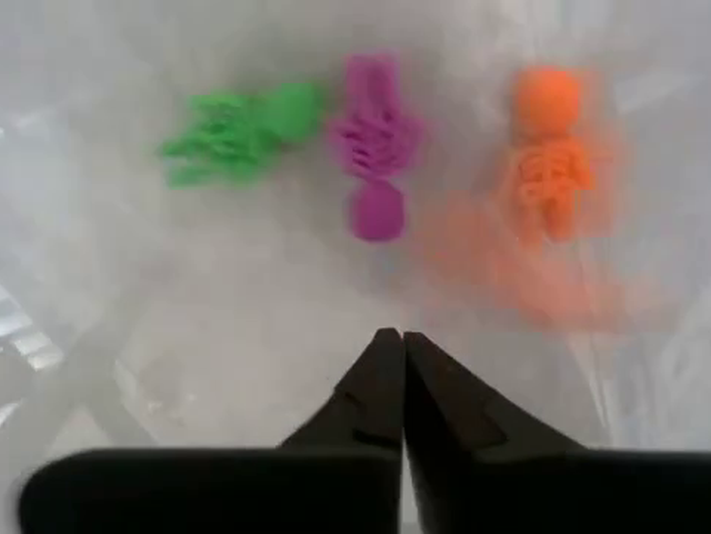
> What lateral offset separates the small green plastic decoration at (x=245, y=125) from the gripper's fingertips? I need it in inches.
1.3 in left
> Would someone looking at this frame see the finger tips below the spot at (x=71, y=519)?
no
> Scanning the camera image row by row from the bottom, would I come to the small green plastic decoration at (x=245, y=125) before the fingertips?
no
